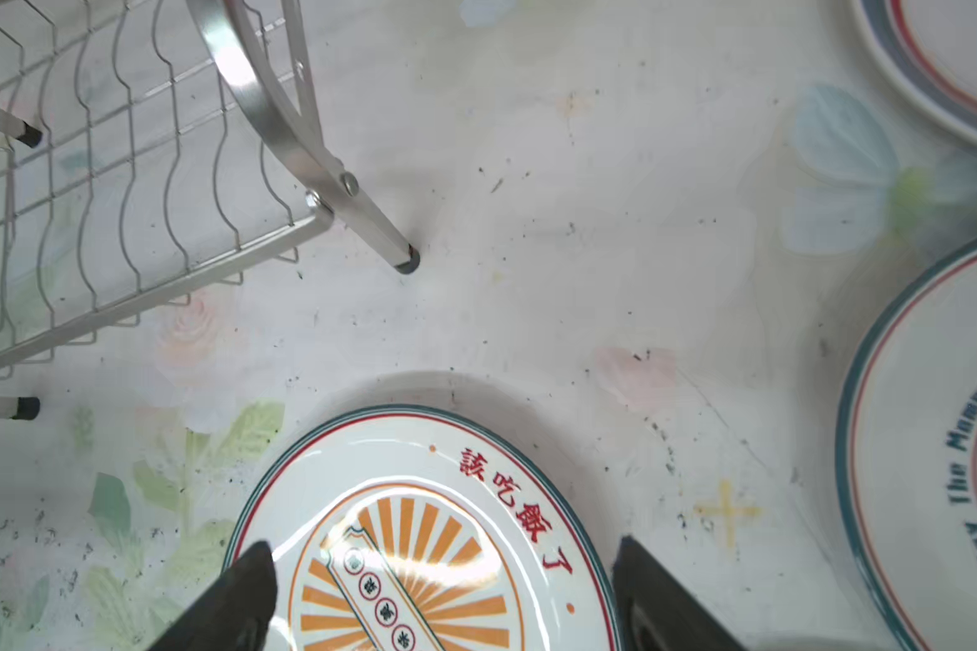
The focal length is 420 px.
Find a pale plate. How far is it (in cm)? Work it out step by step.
Location: (440, 566)
Opposite edges: (231, 541), (588, 541)
Size in the image = 588 - 231 = 357 px
Real size: about 18.7 cm
Distance from the camera = focal length * real size / size in the image = 420 * 18.7 / 357 = 22.0 cm
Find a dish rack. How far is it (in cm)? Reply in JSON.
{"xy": [107, 74], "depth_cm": 36.3}
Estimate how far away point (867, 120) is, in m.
0.204
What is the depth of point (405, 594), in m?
0.221
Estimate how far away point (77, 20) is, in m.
0.389
